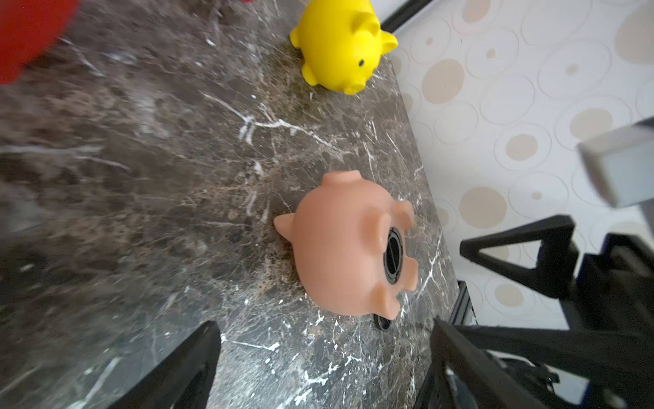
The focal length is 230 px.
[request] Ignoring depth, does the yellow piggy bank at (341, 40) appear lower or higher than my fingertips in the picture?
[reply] In the picture, the yellow piggy bank at (341, 40) appears higher than the fingertips.
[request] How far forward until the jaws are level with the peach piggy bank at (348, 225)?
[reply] Around 7.8 centimeters to go.
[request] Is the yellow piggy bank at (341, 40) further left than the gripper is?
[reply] no
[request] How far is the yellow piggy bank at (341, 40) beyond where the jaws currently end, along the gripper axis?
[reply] 25.8 centimeters or so.
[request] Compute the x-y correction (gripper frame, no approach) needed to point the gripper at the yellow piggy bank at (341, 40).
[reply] The gripper should go 2.1 centimeters to the right and 12.7 centimeters up.
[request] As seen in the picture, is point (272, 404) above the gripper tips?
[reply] No.
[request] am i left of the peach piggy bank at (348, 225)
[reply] yes
